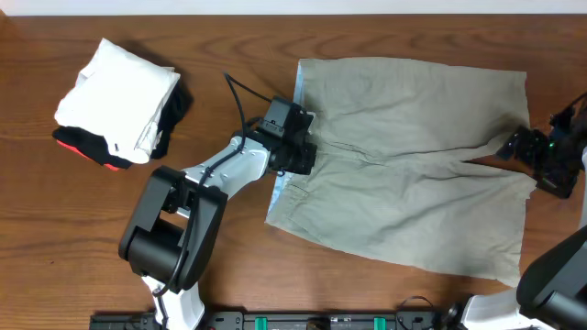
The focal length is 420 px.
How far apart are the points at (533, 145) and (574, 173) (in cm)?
8.4
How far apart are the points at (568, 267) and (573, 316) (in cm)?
6.2
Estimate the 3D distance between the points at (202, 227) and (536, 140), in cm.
58.9
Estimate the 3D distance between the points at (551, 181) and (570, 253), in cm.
32.6
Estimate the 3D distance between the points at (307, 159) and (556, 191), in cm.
44.1
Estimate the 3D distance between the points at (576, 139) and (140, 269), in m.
0.62
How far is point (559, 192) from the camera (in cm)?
71.9
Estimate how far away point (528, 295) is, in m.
0.47
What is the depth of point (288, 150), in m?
0.79
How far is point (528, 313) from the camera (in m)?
0.48
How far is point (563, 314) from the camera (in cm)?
45.2
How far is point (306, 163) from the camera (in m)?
0.83
